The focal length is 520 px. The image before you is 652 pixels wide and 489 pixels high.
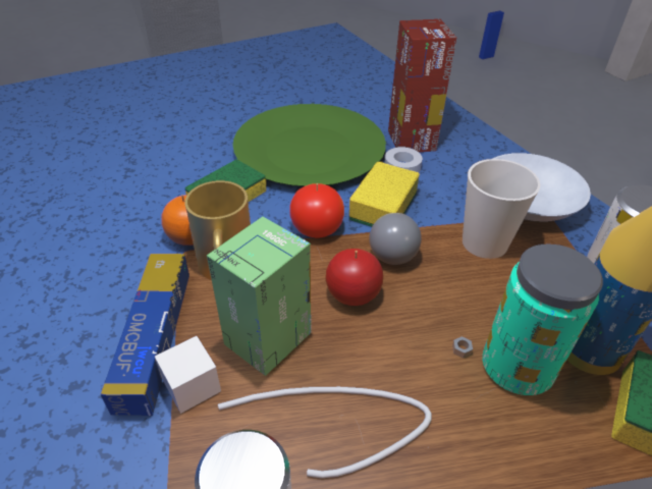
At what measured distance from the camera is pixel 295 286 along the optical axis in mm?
525

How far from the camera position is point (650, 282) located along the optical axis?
1.540ft

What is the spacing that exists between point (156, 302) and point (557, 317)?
411mm

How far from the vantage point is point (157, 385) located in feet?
1.766

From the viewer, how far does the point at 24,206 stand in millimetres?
767

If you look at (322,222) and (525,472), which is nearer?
(525,472)

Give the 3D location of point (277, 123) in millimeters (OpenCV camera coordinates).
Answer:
(-86, -214, 929)

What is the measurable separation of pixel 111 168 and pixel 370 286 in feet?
1.616

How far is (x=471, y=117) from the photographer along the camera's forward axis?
3.197 feet

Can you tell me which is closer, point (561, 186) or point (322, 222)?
point (322, 222)

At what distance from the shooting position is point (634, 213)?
1.967 feet

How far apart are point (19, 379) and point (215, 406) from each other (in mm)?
214

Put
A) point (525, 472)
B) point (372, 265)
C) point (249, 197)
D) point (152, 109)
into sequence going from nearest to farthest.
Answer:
point (525, 472)
point (372, 265)
point (249, 197)
point (152, 109)

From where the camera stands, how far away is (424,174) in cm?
83.8

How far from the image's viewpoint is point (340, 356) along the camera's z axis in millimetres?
580

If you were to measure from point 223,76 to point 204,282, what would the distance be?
585 millimetres

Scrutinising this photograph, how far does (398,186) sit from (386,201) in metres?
0.039

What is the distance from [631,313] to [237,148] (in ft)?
1.976

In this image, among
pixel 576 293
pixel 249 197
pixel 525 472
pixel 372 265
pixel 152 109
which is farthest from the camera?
pixel 152 109

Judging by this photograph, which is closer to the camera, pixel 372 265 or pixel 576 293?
pixel 576 293

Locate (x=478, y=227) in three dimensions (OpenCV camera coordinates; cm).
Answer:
(19.3, -2.1, 66.6)

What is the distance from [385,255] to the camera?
653mm

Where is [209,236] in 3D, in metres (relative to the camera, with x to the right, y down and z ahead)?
(-0.135, -0.009, 0.608)
